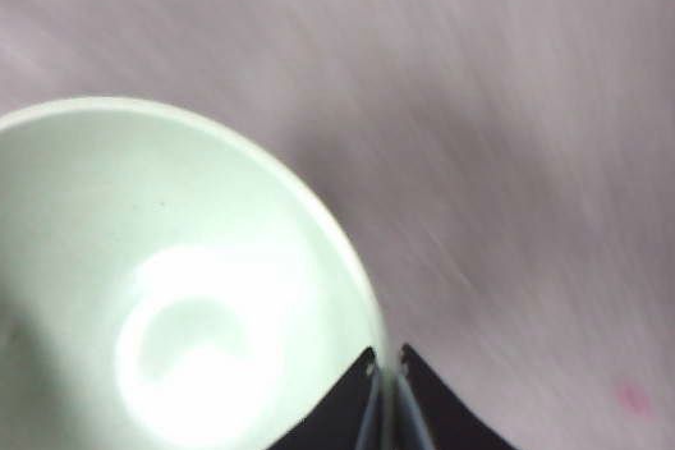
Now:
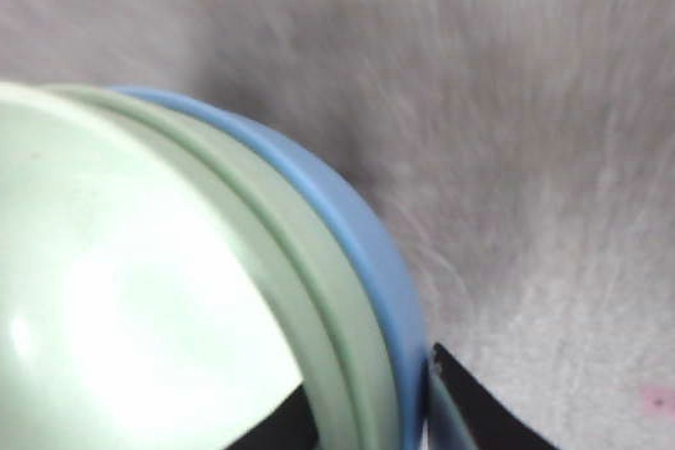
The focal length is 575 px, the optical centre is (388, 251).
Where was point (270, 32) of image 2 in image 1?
[345, 106]
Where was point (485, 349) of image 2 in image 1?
[493, 352]
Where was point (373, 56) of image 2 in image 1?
[422, 127]
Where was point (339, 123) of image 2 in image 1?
[391, 172]
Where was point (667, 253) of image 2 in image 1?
[639, 282]
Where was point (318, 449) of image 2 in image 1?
on the gripper
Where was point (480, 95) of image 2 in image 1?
[500, 159]
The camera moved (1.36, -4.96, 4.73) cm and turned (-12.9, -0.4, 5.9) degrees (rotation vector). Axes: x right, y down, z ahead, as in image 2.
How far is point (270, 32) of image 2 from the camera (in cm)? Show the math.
In image 1: (345, 106)
Lens distortion: small
With the camera's turn undone = (345, 106) rotated by (12.9, 0.4, -5.9) degrees = (322, -37)
Parallax in y = -37 − 32 = -69 px
Pixels from centre = -37 − 251 = -288 px
Depth = (focal length × move down − pixels from centre × move ahead) ÷ parallax = (575 × (-4.96) − (-288) × 4.73) ÷ (-69) = (-2852 − (-1362.24)) ÷ (-69) = -1489.76 ÷ (-69) = 21.6 cm
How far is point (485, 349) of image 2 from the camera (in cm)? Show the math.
In image 1: (493, 352)
Lens distortion: small
With the camera's turn undone = (493, 352) rotated by (12.9, 0.4, -5.9) degrees = (499, 210)
Parallax in y = 210 − 349 = -139 px
Pixels from centre = 210 − 251 = -41 px
Depth = (focal length × move down − pixels from centre × move ahead) ÷ parallax = (575 × (-4.96) − (-41) × 4.73) ÷ (-139) = (-2852 − (-193.93)) ÷ (-139) = -2658.07 ÷ (-139) = 19.1 cm
